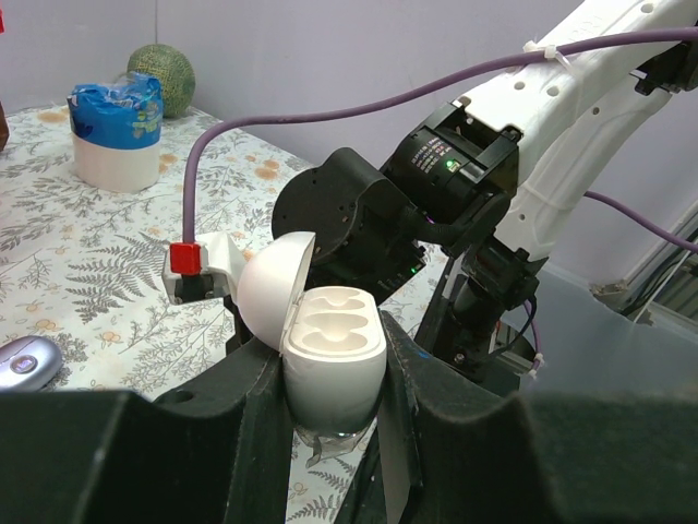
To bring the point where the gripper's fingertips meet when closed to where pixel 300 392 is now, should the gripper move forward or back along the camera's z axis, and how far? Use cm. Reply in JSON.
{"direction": "back", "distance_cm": 5.7}

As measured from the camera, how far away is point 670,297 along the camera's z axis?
95.3cm

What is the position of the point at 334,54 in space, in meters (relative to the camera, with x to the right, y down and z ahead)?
(-0.011, -0.377, 0.757)

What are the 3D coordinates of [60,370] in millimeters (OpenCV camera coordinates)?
(-248, 93, 374)

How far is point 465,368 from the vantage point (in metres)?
0.510

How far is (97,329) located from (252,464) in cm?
41.6

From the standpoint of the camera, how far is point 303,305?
0.115 m

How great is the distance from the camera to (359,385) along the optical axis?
0.297 feet

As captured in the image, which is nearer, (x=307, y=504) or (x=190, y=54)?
(x=307, y=504)

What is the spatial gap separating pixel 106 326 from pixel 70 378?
2.48 inches

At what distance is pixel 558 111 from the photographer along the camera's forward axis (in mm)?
282

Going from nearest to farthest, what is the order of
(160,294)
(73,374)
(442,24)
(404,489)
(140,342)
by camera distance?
1. (404,489)
2. (73,374)
3. (140,342)
4. (160,294)
5. (442,24)

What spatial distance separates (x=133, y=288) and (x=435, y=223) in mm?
352

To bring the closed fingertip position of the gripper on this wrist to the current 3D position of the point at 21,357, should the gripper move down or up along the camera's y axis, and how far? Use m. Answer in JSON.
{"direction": "down", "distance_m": 0.057}

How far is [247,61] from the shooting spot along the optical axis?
32.65 inches

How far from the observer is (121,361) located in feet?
1.306

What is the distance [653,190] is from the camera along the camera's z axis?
671 millimetres

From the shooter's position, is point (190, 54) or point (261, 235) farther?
point (190, 54)

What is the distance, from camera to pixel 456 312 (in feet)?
1.837

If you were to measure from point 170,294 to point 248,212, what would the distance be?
0.386 m

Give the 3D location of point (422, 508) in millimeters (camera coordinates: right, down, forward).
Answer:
(12, 36, 63)

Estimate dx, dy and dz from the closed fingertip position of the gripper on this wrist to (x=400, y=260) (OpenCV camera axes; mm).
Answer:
(41, -22, 130)

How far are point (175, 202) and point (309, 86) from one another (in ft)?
1.184

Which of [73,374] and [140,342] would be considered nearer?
[73,374]

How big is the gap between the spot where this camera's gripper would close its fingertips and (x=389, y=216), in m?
0.114

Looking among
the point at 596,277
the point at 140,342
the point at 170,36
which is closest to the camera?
the point at 140,342

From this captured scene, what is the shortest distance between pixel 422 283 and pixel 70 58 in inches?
28.48
